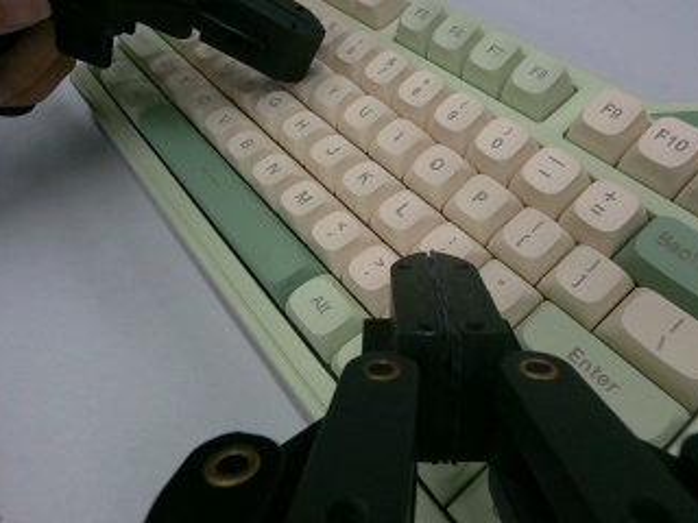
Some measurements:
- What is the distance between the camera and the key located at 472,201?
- 141 millimetres
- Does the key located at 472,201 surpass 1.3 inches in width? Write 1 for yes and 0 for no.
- 0
